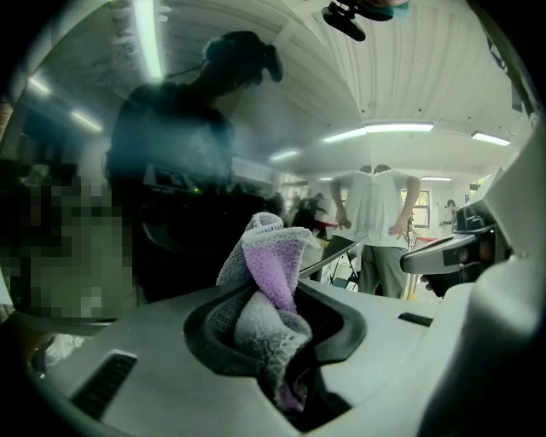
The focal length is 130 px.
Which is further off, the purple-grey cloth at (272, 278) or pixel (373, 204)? Pixel (373, 204) is the farther one.
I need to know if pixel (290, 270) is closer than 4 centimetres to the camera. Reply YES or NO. NO.
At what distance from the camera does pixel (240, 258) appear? About 9.6 centimetres from the camera.
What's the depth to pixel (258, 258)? About 8.0 centimetres from the camera.
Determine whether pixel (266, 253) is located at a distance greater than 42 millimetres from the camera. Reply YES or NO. YES.
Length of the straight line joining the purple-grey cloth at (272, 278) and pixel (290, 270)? Looks like 1.4 centimetres.
